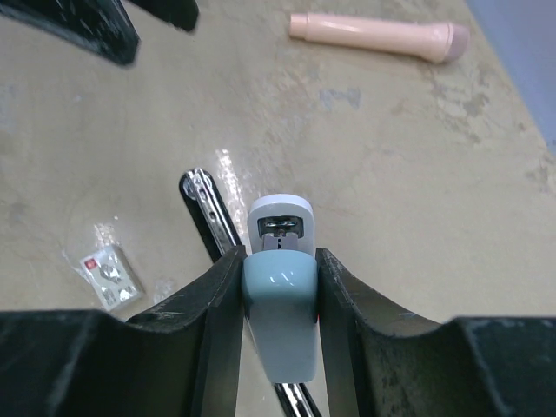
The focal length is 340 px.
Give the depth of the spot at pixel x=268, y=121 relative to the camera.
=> 16 inches
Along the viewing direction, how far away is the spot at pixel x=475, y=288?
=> 15 inches
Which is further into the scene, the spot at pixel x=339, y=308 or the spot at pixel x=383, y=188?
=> the spot at pixel x=383, y=188
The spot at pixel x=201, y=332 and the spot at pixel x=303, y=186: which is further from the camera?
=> the spot at pixel x=303, y=186
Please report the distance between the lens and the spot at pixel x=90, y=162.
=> 14 inches
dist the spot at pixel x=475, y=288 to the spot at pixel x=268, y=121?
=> 12 inches
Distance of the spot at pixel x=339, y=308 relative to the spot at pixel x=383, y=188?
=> 13 inches
